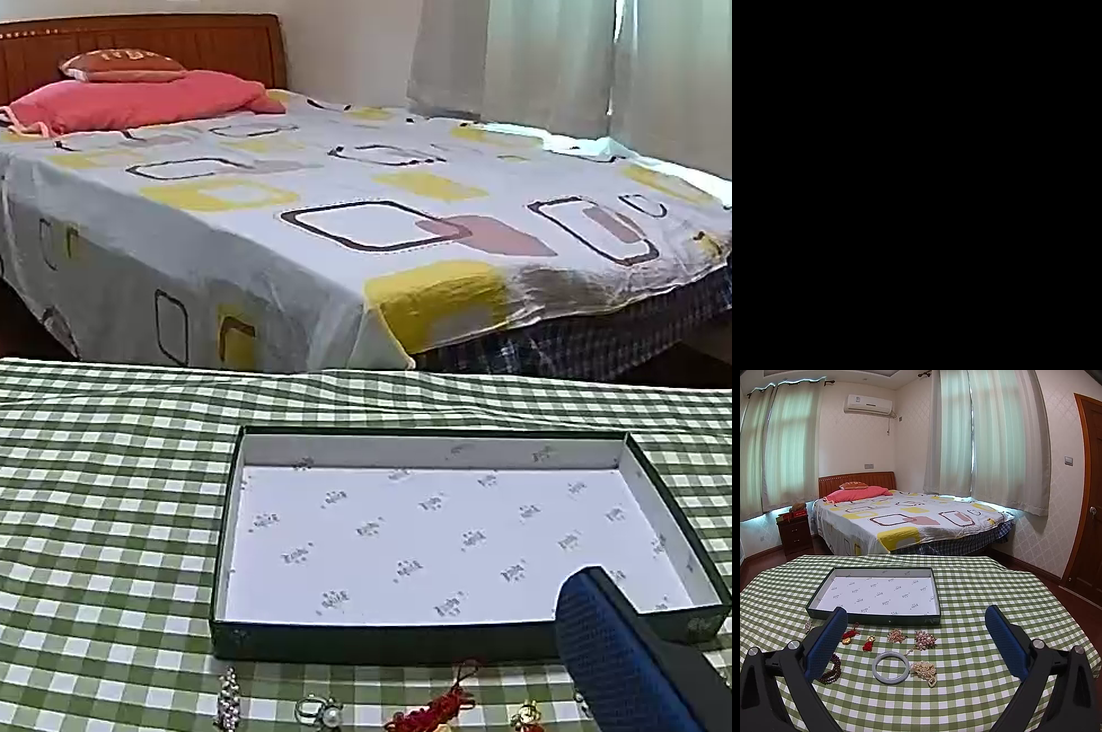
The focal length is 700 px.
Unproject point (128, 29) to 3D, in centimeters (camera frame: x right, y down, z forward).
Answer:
(-89.9, -134.5, 239.7)

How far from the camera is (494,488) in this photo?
0.545 metres

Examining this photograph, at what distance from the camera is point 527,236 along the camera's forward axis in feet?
3.469

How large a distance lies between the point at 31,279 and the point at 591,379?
1278mm

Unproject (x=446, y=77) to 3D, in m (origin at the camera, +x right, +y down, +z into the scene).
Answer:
(0.295, -0.984, 2.233)

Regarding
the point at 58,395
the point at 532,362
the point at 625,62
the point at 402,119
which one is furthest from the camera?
the point at 402,119

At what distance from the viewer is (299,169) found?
1.339 metres

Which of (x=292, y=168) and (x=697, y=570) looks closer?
(x=697, y=570)

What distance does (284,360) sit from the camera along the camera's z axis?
84.3 cm

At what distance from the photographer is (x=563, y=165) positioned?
66.55 inches

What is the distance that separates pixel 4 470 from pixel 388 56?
2.407 meters

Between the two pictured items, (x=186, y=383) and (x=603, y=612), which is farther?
(x=186, y=383)

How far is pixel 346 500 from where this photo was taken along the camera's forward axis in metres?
0.518

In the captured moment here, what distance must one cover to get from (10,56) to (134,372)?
80.37 inches

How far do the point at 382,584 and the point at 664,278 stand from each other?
99.9 cm

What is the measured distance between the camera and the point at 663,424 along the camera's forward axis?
70.2 cm

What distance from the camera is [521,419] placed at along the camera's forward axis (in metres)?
0.660

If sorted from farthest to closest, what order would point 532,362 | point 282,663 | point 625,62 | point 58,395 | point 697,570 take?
point 625,62
point 532,362
point 58,395
point 697,570
point 282,663

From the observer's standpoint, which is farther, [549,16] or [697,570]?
[549,16]

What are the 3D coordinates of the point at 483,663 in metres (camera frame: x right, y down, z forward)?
(0.074, 0.175, 0.385)

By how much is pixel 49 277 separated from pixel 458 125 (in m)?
1.406

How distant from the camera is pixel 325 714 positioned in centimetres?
33.2

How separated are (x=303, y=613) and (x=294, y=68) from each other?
291.2 cm
